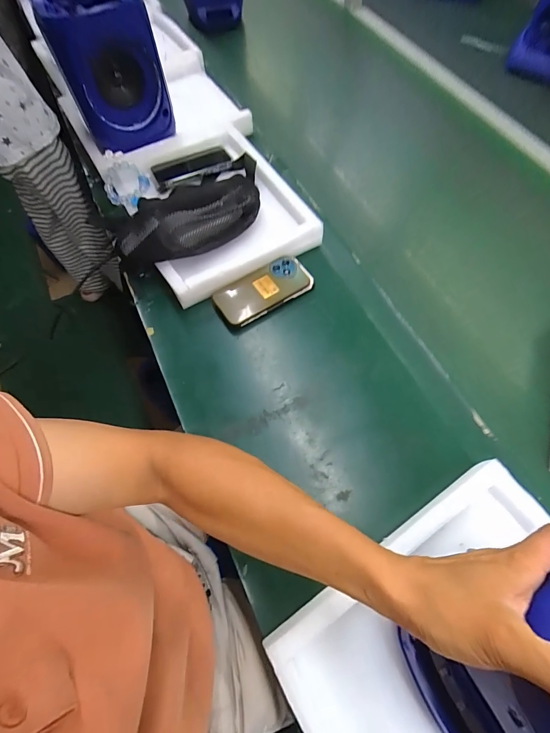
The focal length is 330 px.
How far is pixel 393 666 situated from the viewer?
353 mm

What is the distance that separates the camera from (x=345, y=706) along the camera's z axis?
13.30 inches

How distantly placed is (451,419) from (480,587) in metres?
0.33

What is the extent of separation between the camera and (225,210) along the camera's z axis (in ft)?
1.94

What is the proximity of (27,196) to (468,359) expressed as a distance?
126.2 cm

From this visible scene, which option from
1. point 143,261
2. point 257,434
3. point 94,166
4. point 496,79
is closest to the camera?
point 257,434

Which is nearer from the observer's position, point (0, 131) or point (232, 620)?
point (232, 620)

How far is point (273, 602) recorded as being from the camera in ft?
1.30

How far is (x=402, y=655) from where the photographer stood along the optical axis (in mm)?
357

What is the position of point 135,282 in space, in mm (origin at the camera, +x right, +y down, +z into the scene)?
(-244, -147, 584)

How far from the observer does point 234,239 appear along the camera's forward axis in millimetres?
574

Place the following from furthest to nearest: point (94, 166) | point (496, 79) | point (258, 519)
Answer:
point (496, 79) > point (94, 166) > point (258, 519)

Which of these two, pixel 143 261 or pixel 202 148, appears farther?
pixel 202 148

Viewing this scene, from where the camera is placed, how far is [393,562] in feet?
0.78

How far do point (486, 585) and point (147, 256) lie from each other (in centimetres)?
57.9

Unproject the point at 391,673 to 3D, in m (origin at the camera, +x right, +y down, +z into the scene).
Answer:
(0.123, 0.323, 0.351)

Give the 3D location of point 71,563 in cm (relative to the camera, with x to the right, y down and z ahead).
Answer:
(-15.2, 14.6, 24.9)

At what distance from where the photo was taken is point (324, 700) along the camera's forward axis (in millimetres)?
336

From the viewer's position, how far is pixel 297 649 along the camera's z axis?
1.135 ft

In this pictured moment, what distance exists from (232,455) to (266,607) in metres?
0.23

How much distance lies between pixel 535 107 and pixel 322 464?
122.9 centimetres

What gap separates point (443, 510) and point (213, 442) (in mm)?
295

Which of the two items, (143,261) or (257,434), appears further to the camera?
(143,261)
